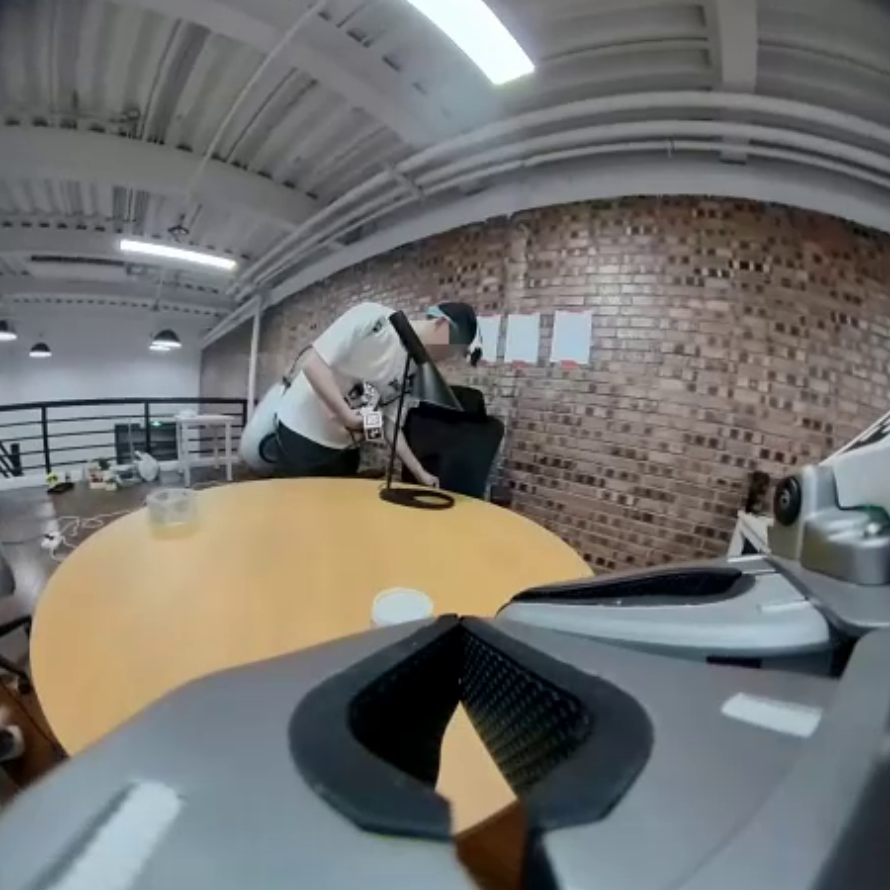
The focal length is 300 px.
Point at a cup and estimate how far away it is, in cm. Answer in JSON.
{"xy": [402, 606], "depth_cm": 26.7}
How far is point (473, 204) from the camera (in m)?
1.789
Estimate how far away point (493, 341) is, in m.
1.833
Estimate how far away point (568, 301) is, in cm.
153.0
